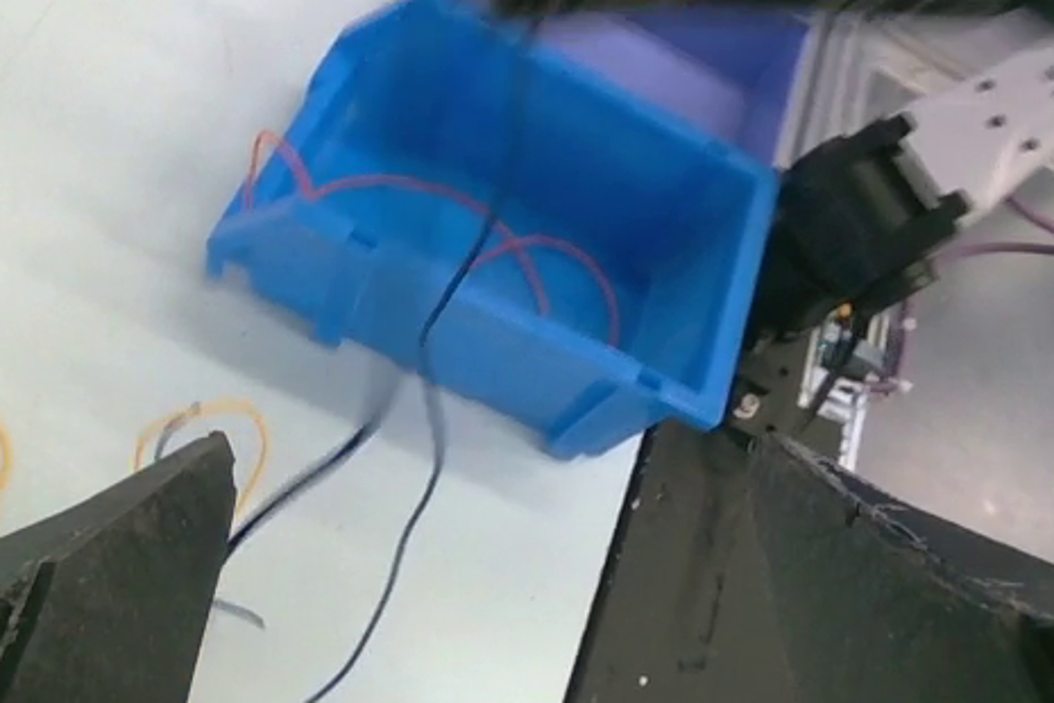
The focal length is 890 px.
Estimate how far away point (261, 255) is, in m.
0.410
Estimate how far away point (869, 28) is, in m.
0.698
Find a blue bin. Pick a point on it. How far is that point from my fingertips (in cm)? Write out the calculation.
Where the fingertips would meet: pixel (486, 459), depth ≈ 14.9 cm
Blue bin: pixel (427, 96), depth ≈ 48.1 cm
Forward = object depth - fingertip depth = 48.1 - 14.9 = 33.2 cm
Right of the fingertips ≈ -3.6 cm
Down from the fingertips ≈ -15.8 cm
Distance = √(forward² + right² + down²) = √(33.2² + (-3.6)² + (-15.8)²) = 36.9 cm
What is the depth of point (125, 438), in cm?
41.0
